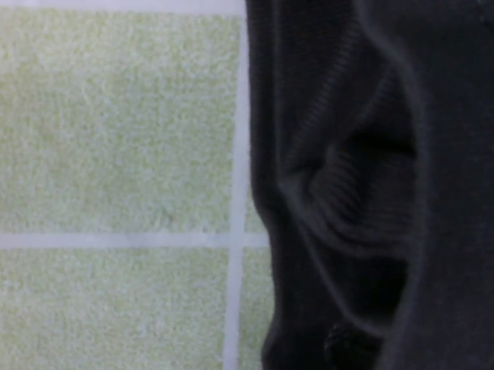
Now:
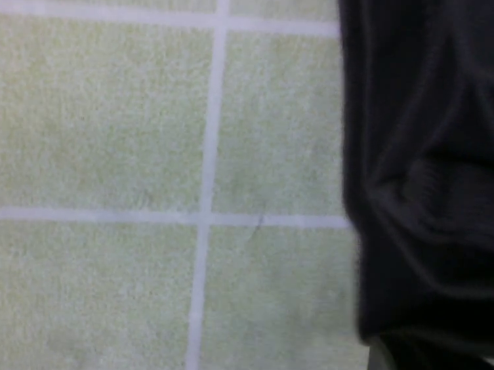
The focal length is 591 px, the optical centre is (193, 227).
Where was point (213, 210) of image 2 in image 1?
[247, 229]
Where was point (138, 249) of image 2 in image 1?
[156, 278]
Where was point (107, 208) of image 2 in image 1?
[118, 232]
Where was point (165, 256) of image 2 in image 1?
[188, 284]
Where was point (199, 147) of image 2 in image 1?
[225, 155]
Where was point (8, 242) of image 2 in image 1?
[2, 277]
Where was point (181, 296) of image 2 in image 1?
[207, 329]
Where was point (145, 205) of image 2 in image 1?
[163, 226]
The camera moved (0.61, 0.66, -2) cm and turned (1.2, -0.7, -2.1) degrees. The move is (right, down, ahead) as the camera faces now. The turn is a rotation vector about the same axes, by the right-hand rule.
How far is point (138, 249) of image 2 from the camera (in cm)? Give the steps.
In image 1: (156, 278)
Lens distortion: small
With the camera's turn undone = (156, 278) rotated by (-1.2, 0.7, 2.1) degrees = (161, 289)
Disparity in y = 289 - 249 = 40 px
Pixels from centre = 289 - 227 = 62 px
Depth = (focal length · move down - pixels from centre · move ahead) / disparity = (591 · 0.66 - 62 · (-2)) / 40 = (390.06 - (-124)) / 40 = 514.06 / 40 = 12.9 cm
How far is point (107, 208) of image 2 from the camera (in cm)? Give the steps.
In image 1: (118, 232)
Lens distortion: small
With the camera's turn undone = (118, 232) rotated by (-1.2, 0.7, 2.1) degrees = (125, 242)
Disparity in y = 242 - 208 = 34 px
Pixels from centre = 242 - 227 = 15 px
Depth = (focal length · move down - pixels from centre · move ahead) / disparity = (591 · 0.66 - 15 · (-2)) / 34 = (390.06 - (-30)) / 34 = 420.06 / 34 = 12.4 cm
